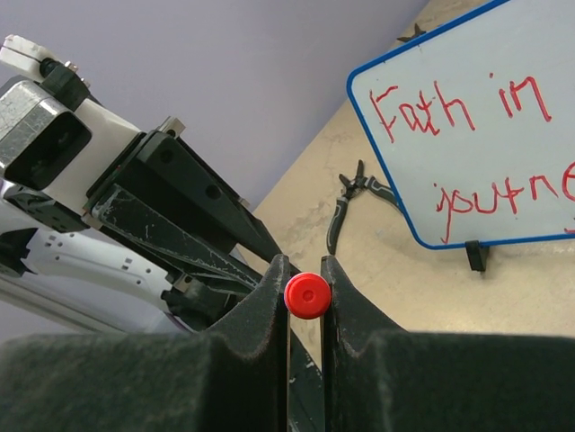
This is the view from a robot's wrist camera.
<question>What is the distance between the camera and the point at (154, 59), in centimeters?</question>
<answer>about 68 cm</answer>
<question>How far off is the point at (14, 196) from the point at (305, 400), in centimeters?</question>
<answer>about 36 cm</answer>
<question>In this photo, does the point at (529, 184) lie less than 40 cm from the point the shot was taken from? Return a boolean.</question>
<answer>true</answer>
